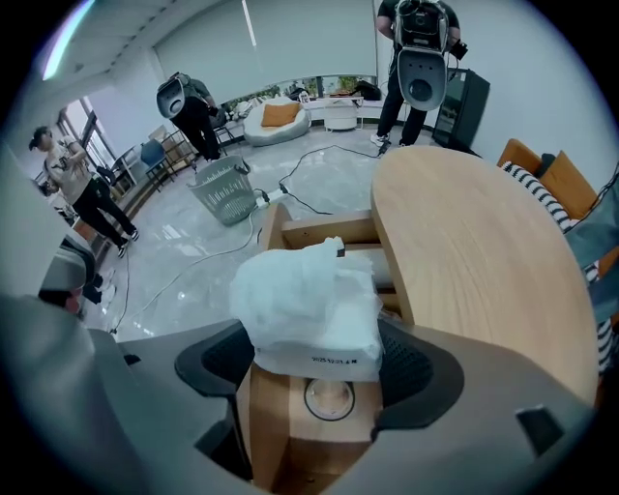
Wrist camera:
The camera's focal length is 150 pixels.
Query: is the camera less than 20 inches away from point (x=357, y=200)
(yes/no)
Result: no
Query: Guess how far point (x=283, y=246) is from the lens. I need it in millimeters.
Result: 197 millimeters
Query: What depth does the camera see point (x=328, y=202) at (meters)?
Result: 0.802 meters
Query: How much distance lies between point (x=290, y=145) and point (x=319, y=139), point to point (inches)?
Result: 13.7 inches
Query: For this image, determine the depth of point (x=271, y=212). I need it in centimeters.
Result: 19.2 centimeters
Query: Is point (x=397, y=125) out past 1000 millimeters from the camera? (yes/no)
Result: yes
